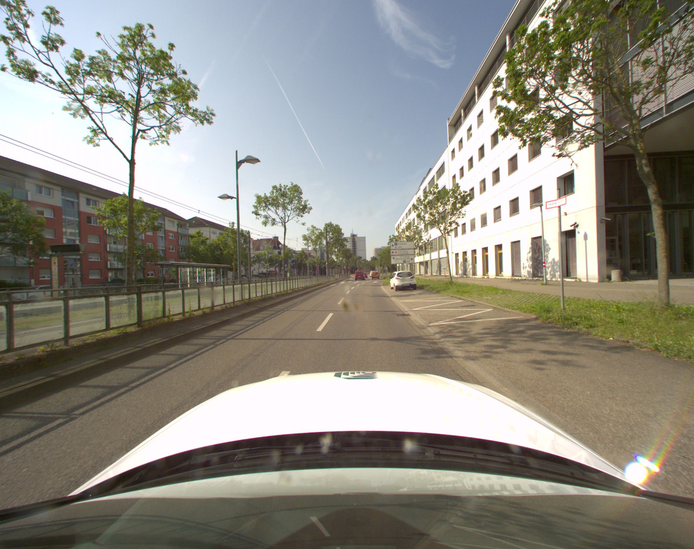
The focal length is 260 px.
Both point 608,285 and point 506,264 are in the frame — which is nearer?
point 608,285

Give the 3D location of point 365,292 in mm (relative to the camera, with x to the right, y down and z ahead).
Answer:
(988, 1452, 19282)

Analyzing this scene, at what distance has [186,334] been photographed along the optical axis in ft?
20.7

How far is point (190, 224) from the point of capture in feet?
226

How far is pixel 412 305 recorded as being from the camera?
38.1 feet

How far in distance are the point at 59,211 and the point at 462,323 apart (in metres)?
51.1

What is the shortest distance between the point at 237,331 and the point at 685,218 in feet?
84.3

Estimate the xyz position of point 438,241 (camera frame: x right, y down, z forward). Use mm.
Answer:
(14397, -5230, 43110)

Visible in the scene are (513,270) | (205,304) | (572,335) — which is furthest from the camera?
(513,270)

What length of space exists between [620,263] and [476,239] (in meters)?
14.3

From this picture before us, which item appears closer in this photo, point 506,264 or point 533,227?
point 533,227

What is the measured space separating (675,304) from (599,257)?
32.2 feet

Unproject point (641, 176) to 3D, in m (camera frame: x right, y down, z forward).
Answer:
(6.15, -2.02, 5.52)

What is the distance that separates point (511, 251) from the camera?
72.6 feet

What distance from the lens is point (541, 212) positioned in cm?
1822

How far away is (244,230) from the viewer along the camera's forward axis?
33.3 m

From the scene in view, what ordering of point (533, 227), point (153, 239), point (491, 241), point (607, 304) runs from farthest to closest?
point (153, 239) > point (491, 241) > point (533, 227) > point (607, 304)

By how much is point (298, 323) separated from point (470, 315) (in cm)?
549

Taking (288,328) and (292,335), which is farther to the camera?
(288,328)

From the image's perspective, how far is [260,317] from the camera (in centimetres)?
916

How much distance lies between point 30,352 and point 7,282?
131 ft

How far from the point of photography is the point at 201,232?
6841 cm

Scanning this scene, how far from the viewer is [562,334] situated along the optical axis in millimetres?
5475
